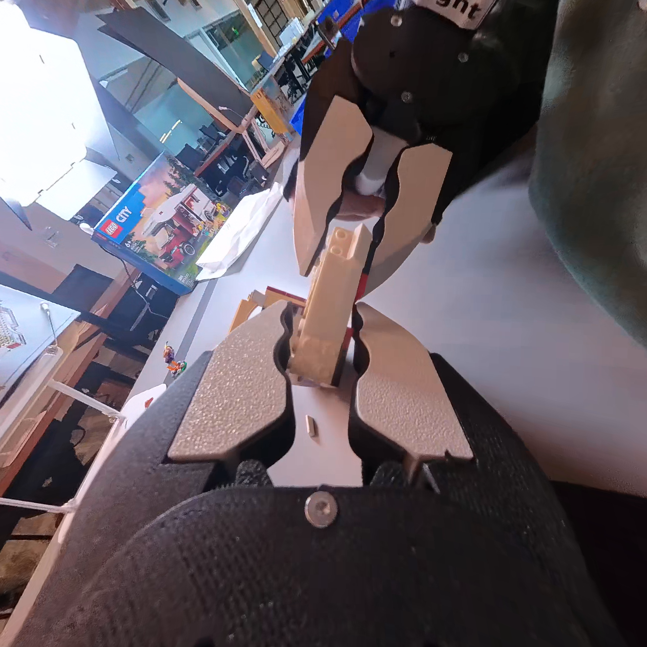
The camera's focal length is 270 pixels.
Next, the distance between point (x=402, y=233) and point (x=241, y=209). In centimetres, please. 64.0
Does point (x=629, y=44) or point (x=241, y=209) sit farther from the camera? point (x=241, y=209)
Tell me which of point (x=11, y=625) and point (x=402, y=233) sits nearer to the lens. point (x=402, y=233)
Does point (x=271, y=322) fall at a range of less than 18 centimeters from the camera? yes
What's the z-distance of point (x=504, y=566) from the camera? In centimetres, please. 4.3
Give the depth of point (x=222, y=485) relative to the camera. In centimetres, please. 6.4
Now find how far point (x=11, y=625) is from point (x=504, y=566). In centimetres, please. 66.2
